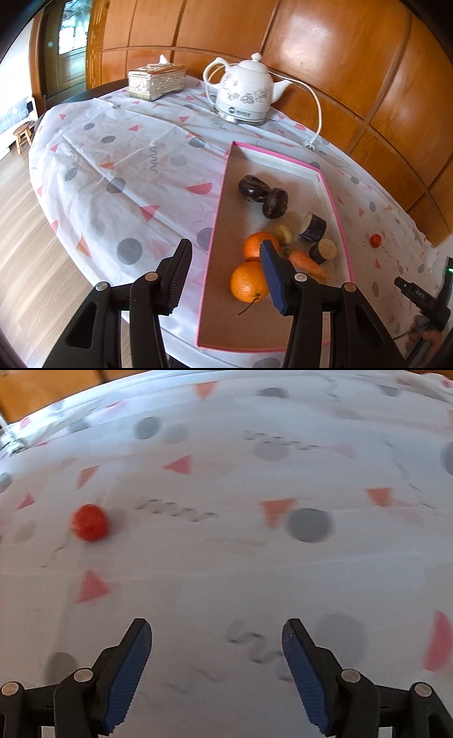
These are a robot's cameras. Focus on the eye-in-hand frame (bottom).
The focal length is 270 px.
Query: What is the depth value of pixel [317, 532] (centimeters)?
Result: approx. 16.4 centimeters
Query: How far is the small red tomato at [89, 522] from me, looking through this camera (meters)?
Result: approx. 0.173 meters
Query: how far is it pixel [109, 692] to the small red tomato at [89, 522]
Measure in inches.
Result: approx. 5.5 inches
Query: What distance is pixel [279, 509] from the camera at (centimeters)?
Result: approx. 17.9 centimeters
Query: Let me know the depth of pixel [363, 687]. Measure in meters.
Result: approx. 0.068 meters
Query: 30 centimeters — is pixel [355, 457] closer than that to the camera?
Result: yep
